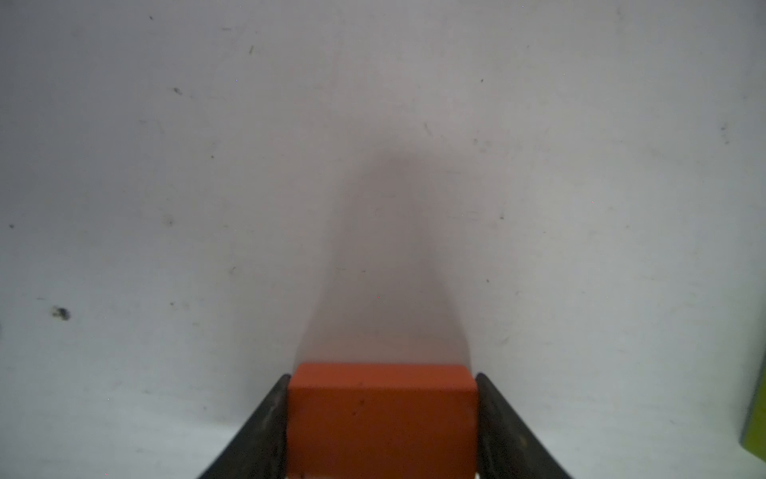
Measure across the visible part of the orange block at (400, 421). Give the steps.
True span ≈ 5.8 cm
Opposite edges: (288, 421), (476, 421)
Span in the image = 476 - 288 = 188 px
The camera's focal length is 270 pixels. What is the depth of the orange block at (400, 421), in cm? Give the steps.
Depth = focal length × true span / span in the image = 270 × 5.8 / 188 = 8.3 cm
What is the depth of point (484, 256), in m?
0.096
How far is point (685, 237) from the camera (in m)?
0.095
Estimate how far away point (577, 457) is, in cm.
9.7
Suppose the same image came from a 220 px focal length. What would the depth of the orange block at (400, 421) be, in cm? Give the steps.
Depth = focal length × true span / span in the image = 220 × 5.8 / 188 = 6.8 cm
